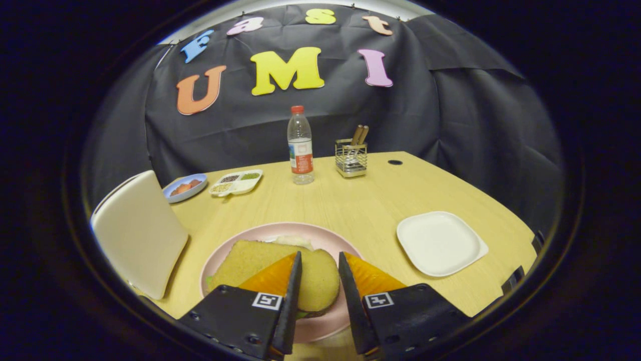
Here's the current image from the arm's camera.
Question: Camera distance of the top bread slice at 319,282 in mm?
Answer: 110

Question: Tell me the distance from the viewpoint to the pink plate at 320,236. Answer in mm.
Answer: 221

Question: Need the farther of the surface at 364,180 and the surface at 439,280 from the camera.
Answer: surface at 364,180

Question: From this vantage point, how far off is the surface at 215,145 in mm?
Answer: 646

